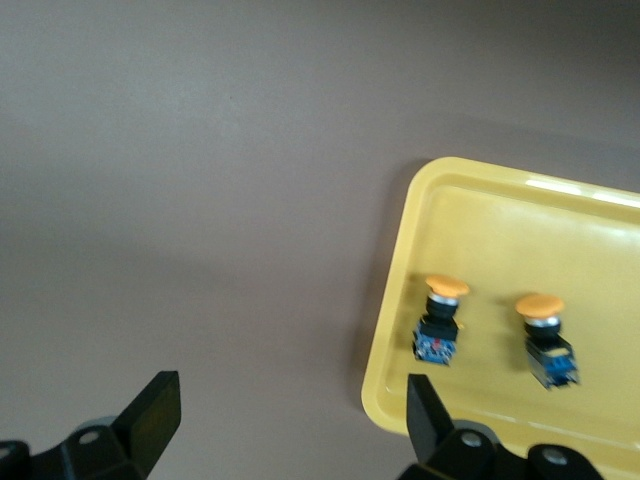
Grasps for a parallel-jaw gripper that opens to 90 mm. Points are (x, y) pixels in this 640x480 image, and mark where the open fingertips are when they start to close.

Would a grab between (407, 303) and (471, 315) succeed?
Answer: Yes

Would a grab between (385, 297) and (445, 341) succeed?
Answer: No

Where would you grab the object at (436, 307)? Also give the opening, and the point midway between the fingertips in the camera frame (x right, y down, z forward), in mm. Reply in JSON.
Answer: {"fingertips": [[408, 311], [465, 322]], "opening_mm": 55, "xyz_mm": [110, 73, 373]}

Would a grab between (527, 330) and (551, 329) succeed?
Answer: No

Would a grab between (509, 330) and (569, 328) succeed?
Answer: Yes

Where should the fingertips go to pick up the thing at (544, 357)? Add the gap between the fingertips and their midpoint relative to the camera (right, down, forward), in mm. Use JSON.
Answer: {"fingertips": [[514, 342], [569, 331]], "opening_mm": 51, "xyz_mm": [209, 91, 366]}

